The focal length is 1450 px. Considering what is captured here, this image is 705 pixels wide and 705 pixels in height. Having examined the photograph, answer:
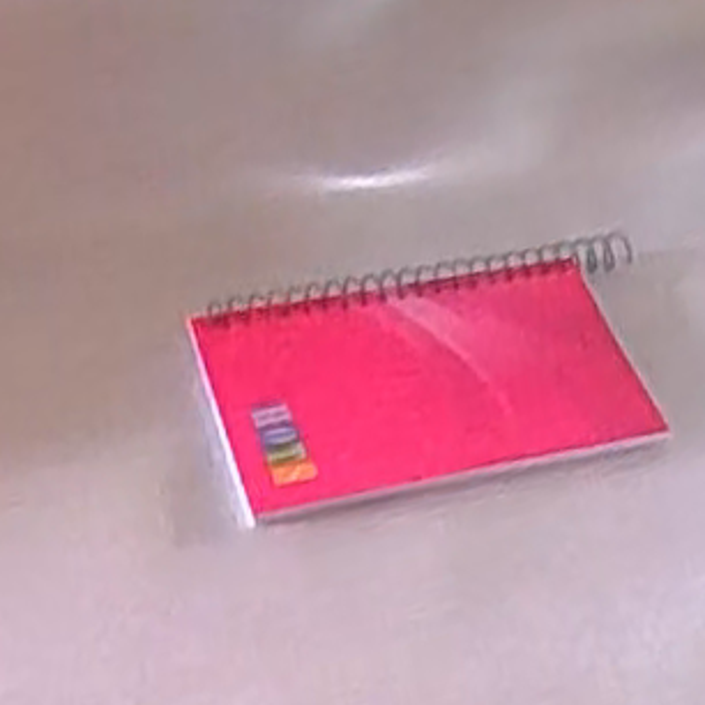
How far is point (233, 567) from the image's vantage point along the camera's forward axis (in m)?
0.40

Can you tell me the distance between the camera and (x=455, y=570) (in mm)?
399

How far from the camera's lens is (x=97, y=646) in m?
0.38

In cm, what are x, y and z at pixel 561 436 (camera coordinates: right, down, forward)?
(6.2, 2.5, 43.1)

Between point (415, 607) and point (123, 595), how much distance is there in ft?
0.26

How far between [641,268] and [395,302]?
8.7cm

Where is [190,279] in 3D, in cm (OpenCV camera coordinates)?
(-5.2, -2.3, 47.0)

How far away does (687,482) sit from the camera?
42.5cm

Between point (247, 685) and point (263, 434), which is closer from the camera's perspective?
point (247, 685)

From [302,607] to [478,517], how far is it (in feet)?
0.19

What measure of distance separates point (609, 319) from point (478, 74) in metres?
0.12

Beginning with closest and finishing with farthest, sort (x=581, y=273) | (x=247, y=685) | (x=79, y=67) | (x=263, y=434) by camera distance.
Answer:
(x=247, y=685) → (x=263, y=434) → (x=581, y=273) → (x=79, y=67)

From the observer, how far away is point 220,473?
41.3cm

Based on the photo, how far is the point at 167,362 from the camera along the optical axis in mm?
446

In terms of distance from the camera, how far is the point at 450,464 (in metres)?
0.42

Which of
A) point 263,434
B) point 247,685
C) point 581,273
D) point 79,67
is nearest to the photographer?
point 247,685

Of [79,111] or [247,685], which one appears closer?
[247,685]

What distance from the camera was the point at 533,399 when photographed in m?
0.44

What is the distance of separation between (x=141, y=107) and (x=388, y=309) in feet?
0.42

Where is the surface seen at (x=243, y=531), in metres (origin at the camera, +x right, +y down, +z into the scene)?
(-0.030, 0.050, 0.404)

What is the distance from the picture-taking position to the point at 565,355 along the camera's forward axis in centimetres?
45.5

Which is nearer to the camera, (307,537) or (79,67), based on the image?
(307,537)

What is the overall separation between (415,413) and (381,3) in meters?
0.21
